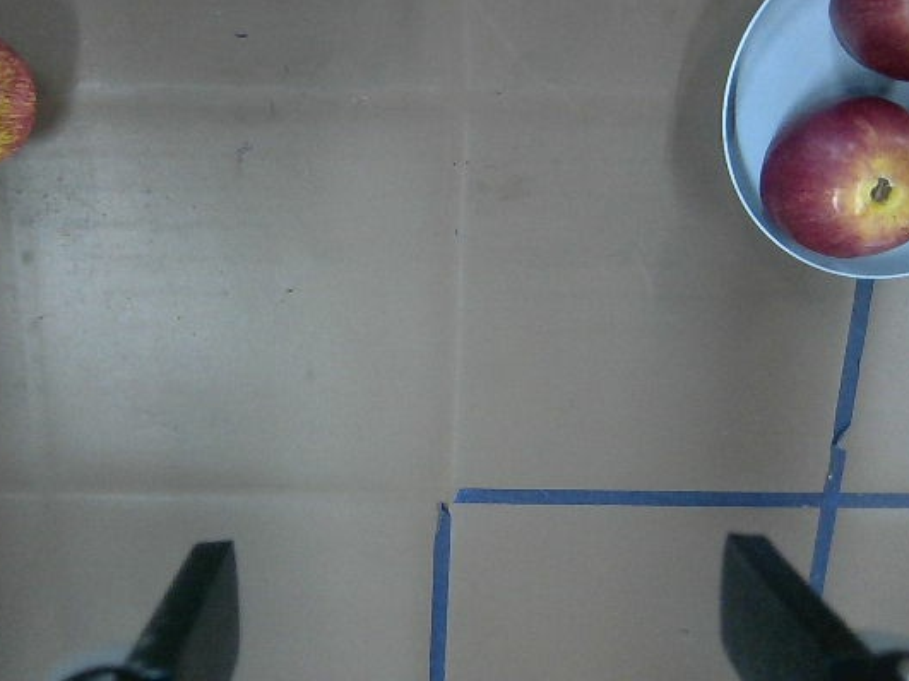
1. What left-right shift would put the TCP in line with the plate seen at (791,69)?
(A) right: 0.184 meters
(B) left: 0.184 meters
(A)
2. Given the gripper's current pointing direction, how far ahead of the fingertips is the plate?
(A) 0.077 meters
(B) 0.276 meters
(C) 0.041 meters
(D) 0.146 meters
(B)
3. on the wrist cam picture how far up or down is the plate from where the fingers aim
(A) down: 0.138 meters
(B) up: 0.138 meters
(B)
